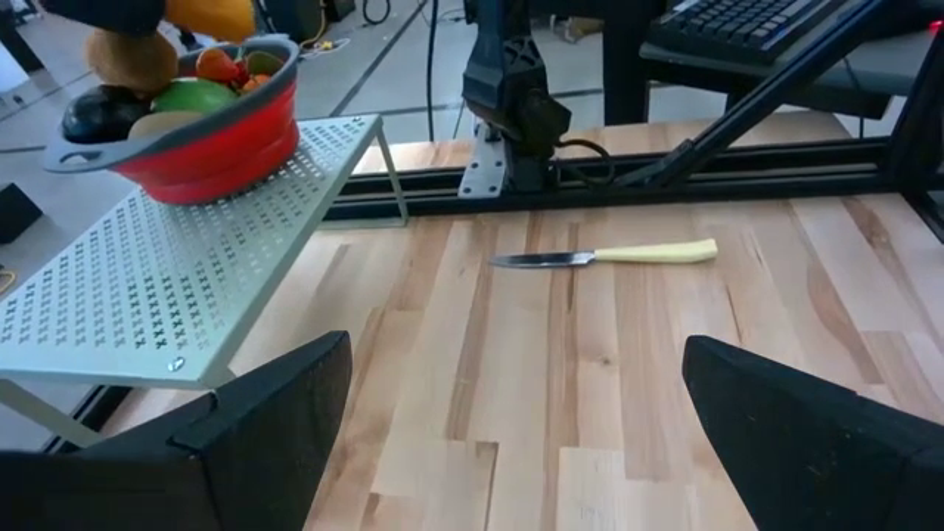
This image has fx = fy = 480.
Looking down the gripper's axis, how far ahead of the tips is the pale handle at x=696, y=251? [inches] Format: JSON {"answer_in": 13}
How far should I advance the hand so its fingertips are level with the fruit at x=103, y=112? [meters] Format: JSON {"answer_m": 0.28}
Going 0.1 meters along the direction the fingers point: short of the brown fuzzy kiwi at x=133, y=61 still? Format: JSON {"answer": true}
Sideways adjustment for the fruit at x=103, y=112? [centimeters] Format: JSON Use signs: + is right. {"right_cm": -29}
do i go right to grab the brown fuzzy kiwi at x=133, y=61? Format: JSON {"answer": false}
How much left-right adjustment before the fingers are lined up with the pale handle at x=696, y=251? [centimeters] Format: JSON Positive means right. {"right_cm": 19}
